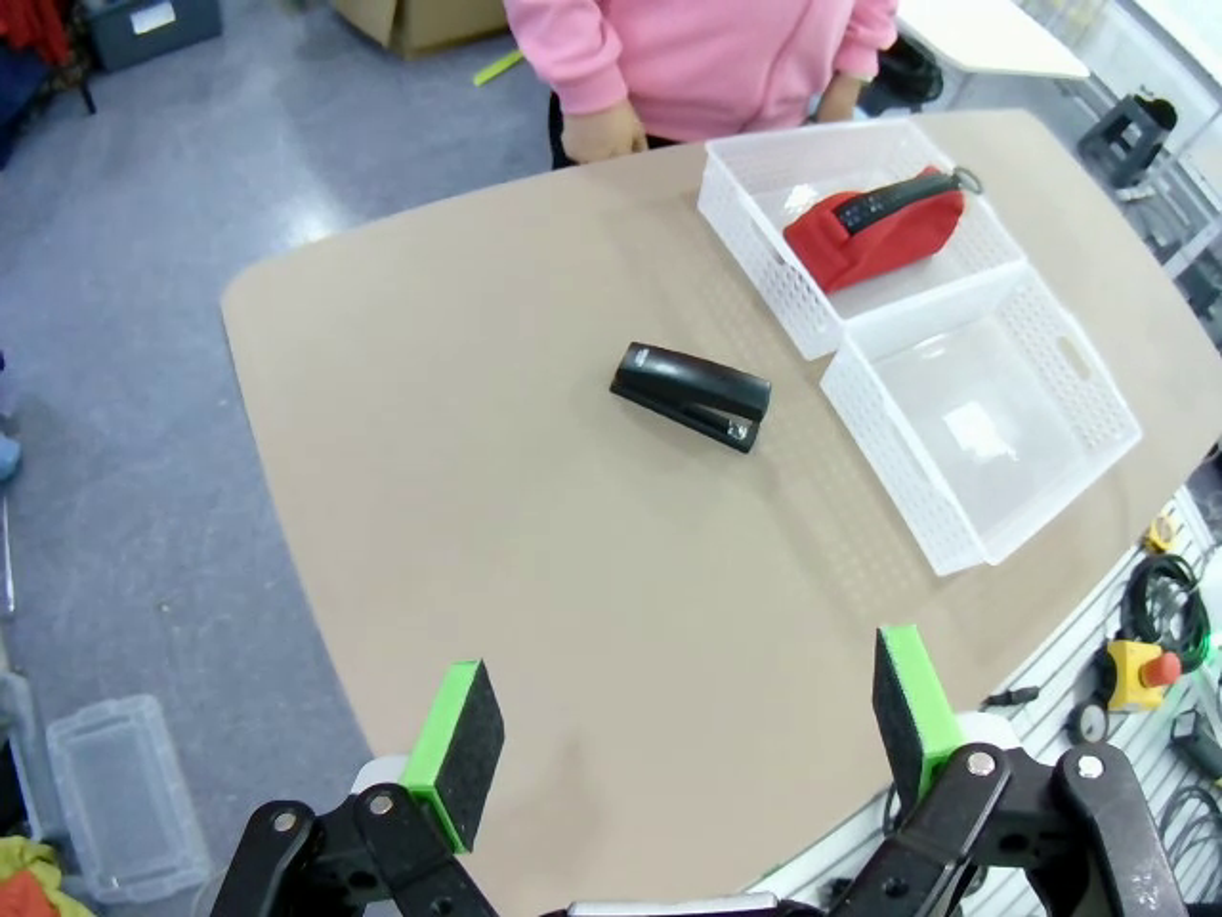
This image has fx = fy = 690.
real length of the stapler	4.4 inches.
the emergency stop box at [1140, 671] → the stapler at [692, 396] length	24.6 inches.
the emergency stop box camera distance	23.9 inches.
